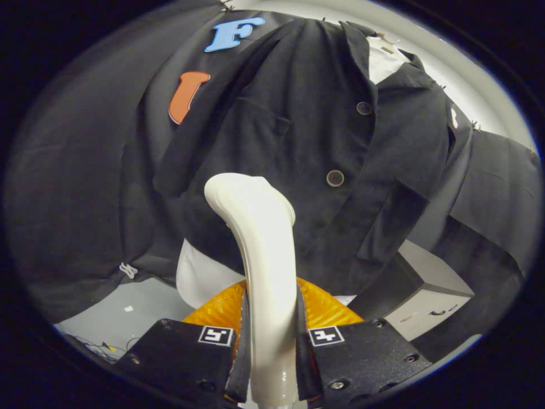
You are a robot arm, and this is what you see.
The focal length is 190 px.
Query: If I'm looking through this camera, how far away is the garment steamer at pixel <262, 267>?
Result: About 109 mm
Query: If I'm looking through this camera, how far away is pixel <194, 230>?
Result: About 245 mm
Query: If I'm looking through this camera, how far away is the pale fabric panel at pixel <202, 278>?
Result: About 255 mm
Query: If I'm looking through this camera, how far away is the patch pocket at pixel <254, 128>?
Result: About 212 mm
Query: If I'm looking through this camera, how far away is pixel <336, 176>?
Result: About 218 mm
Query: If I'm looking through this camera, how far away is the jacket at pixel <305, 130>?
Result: About 209 mm
